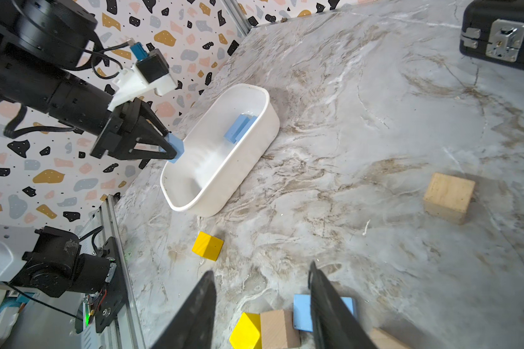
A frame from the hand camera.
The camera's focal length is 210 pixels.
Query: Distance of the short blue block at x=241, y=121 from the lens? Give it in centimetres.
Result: 45.5
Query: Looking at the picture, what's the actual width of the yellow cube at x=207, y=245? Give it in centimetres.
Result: 4.0
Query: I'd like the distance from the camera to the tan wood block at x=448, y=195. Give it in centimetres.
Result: 18.7
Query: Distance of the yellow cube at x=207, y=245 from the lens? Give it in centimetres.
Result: 31.3
